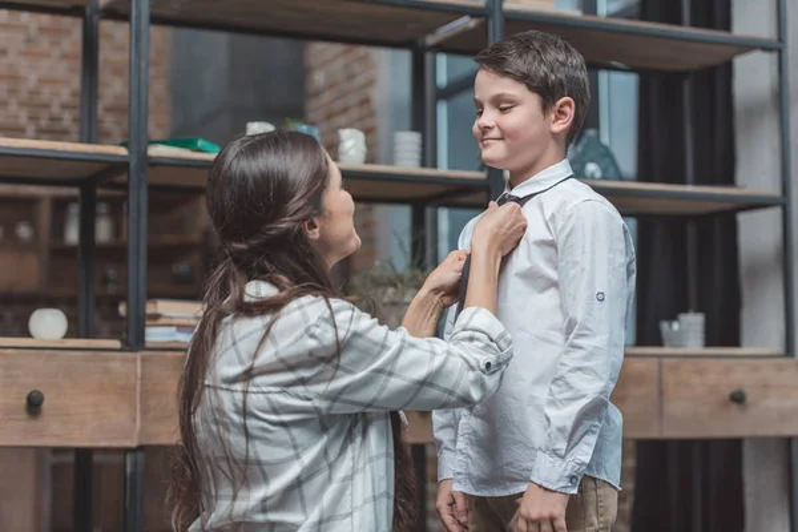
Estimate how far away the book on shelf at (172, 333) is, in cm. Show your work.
Edges: (145, 333), (193, 333)
Physical size ≈ 12.5 cm
Apparent size = 193 - 145 = 48 px
Focal length ≈ 1140 px
Depth = focal length * physical size / apparent size = 1140 * 12.5 / 48 = 296.9 cm
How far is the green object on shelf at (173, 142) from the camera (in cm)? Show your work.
Edges: (120, 142), (220, 147)
Physical size ≈ 25.9 cm
Apparent size = sqrt((220 - 120)^2 + (147 - 142)^2) = 100 px
Depth = focal length * physical size / apparent size = 1140 * 25.9 / 100 = 295.3 cm
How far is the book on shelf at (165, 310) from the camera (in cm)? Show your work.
Edges: (118, 307), (203, 310)
Physical size ≈ 22.1 cm
Apparent size = sqrt((203 - 118)^2 + (310 - 307)^2) = 85 px
Depth = focal length * physical size / apparent size = 1140 * 22.1 / 85 = 296.4 cm
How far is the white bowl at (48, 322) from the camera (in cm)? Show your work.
Edges: (28, 324), (68, 324)
Physical size ≈ 10.0 cm
Apparent size = 68 - 28 = 40 px
Depth = focal length * physical size / apparent size = 1140 * 10.0 / 40 = 285.0 cm
